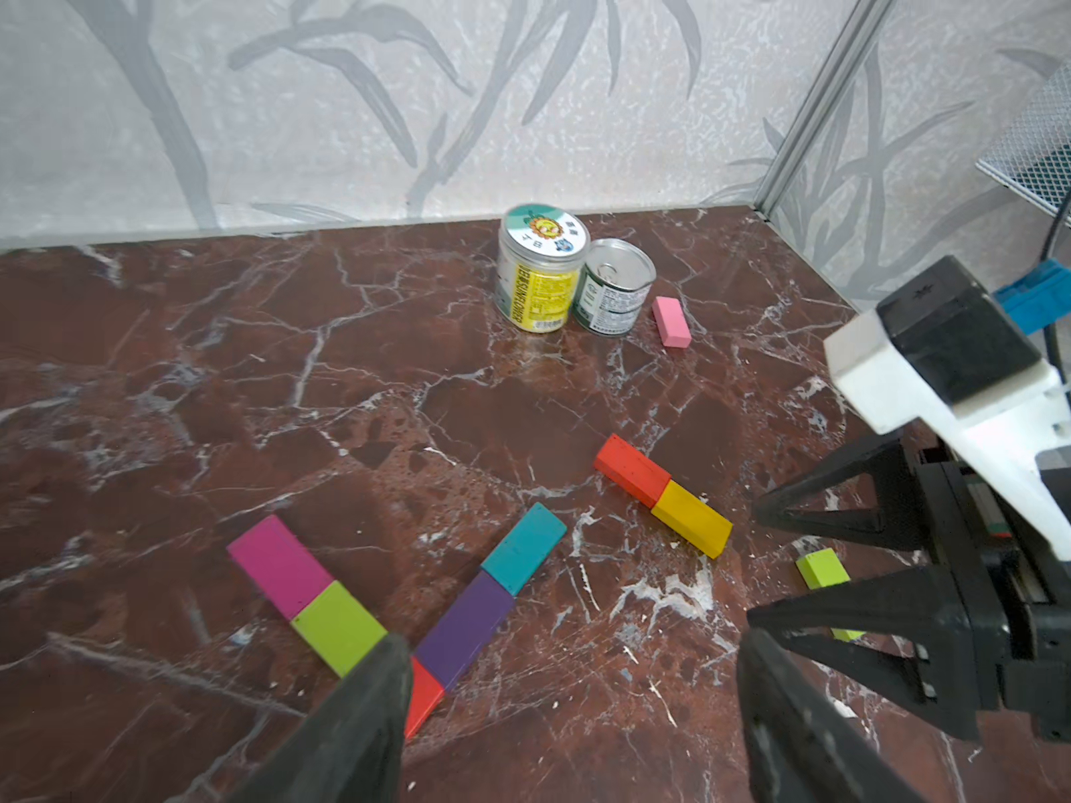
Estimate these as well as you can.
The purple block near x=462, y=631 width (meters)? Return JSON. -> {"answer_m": 0.03}
